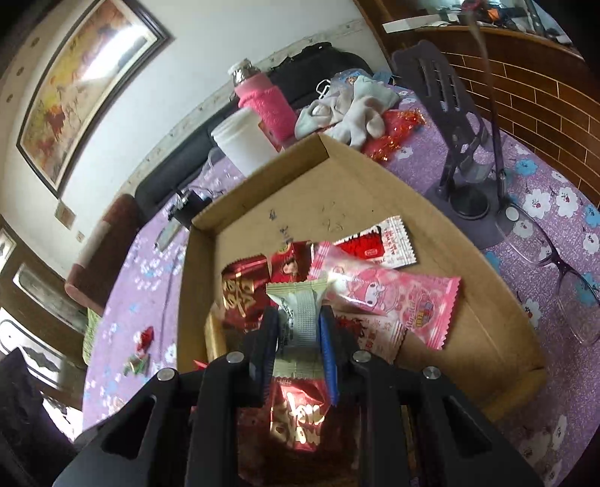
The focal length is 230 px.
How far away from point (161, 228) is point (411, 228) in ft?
1.933

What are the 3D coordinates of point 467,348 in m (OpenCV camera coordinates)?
(0.092, 0.053, 0.091)

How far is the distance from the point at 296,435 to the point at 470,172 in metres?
0.173

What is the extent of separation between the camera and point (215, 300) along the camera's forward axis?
0.226m

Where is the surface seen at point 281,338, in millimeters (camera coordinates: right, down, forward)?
(-8, 43, 108)

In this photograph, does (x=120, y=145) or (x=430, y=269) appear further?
(x=120, y=145)

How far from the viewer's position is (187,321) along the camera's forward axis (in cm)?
18.7

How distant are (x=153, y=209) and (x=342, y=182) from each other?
5.483 feet

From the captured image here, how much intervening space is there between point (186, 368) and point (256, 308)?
80 mm

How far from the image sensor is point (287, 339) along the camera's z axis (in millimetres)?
108

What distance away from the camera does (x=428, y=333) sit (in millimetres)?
101

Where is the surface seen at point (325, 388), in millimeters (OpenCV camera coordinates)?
(14, 70, 103)

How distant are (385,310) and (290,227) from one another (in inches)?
5.40

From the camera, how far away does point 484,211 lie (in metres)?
0.127

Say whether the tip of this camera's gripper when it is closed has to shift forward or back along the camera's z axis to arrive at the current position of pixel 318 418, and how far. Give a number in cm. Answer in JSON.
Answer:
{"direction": "back", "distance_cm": 3.5}

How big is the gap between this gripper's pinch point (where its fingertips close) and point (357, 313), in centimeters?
3.4

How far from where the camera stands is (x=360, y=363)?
73 millimetres

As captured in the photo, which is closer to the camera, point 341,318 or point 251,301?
point 341,318

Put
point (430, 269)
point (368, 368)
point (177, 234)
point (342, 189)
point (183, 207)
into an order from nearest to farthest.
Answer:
point (368, 368) < point (430, 269) < point (342, 189) < point (183, 207) < point (177, 234)

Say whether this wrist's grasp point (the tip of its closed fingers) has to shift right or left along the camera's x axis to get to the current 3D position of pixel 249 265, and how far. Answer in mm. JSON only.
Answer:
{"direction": "left", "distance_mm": 38}

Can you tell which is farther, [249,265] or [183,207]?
[183,207]

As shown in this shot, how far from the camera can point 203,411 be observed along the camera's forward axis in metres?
0.050

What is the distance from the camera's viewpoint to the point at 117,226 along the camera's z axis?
4.369 feet

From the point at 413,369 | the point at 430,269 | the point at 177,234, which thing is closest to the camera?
the point at 413,369

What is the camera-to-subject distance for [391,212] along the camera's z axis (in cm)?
17.2

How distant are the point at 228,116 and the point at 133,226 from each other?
1102mm

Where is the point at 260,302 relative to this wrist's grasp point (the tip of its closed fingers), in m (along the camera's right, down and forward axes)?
(-0.029, 0.001, 0.035)
